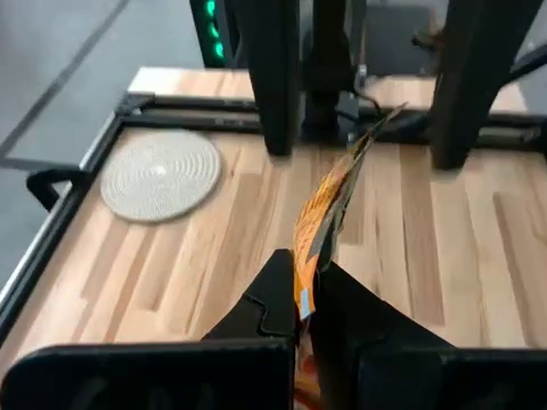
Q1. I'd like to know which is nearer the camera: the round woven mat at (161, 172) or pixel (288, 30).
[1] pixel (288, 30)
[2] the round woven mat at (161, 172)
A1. 1

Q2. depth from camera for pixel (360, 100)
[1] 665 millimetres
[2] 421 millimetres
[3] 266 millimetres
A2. 1

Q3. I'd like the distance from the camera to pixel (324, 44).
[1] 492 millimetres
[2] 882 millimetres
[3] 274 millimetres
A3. 1

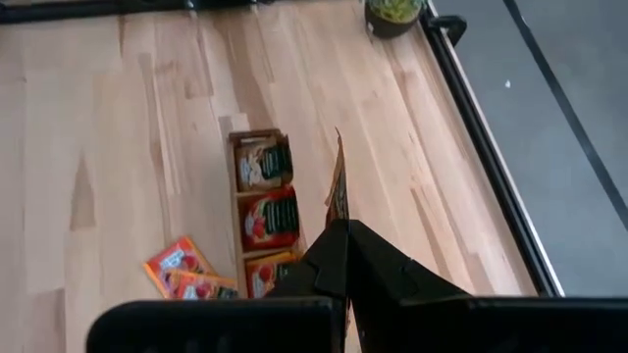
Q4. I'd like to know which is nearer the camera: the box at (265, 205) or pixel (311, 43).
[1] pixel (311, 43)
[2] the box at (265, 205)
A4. 2

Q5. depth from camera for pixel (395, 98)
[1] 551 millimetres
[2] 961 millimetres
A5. 1

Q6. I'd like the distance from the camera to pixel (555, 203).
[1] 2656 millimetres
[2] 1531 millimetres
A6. 2

